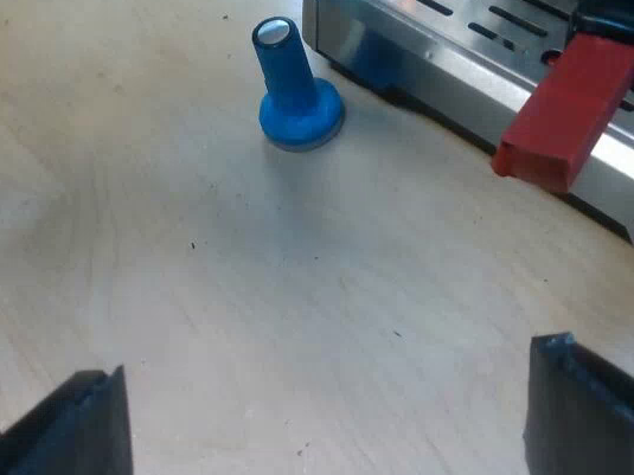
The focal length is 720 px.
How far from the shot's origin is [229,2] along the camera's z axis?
1.709ft

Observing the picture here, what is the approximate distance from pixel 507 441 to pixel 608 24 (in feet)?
0.592

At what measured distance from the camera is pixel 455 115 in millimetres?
381

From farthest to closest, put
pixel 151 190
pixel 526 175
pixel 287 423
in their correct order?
1. pixel 151 190
2. pixel 287 423
3. pixel 526 175

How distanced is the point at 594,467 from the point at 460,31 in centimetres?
31.7

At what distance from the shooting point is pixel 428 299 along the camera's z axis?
360 millimetres

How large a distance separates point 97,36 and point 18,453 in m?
0.502

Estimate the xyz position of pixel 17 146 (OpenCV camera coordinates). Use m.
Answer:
(-0.200, -0.061, 0.486)

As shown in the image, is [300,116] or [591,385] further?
[300,116]

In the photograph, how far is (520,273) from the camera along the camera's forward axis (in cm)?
35.7

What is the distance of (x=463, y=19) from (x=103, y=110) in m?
0.246

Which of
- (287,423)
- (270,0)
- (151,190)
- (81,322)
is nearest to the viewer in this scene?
(287,423)

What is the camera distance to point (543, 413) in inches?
4.22

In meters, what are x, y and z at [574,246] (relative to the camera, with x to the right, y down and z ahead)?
(0.126, 0.005, 0.358)

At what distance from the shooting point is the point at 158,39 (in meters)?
0.516

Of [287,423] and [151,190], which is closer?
[287,423]

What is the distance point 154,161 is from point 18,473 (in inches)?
15.32

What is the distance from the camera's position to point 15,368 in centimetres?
38.9

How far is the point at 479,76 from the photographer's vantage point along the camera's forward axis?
14.20 inches

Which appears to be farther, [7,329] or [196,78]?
[196,78]

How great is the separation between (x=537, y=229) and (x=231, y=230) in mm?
165

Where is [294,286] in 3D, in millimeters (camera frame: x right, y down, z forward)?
(-12, 26, 380)

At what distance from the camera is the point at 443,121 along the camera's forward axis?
1.374 ft
